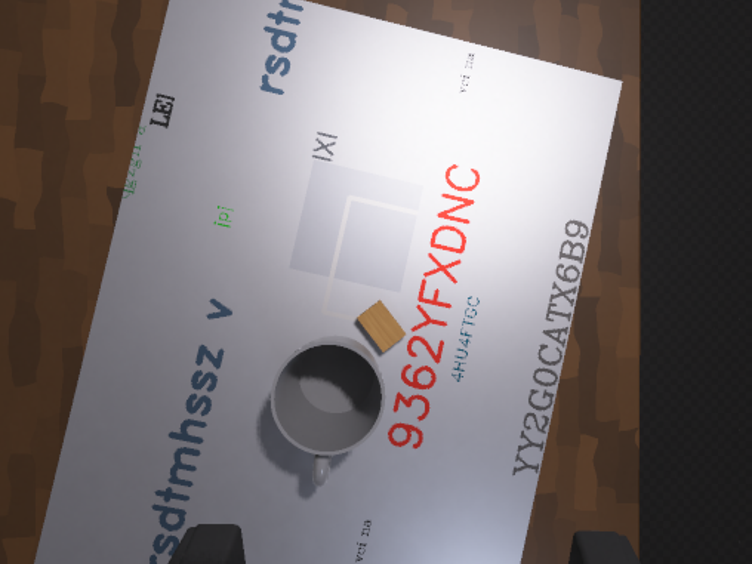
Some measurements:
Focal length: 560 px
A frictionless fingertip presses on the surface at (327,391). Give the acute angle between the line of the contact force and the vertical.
around 0°
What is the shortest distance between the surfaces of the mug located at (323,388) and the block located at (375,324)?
around 0.008 m
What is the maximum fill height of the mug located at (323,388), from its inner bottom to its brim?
around 0.083 m
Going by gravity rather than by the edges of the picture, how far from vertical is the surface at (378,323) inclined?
around 90°
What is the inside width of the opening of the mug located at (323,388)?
around 0.067 m
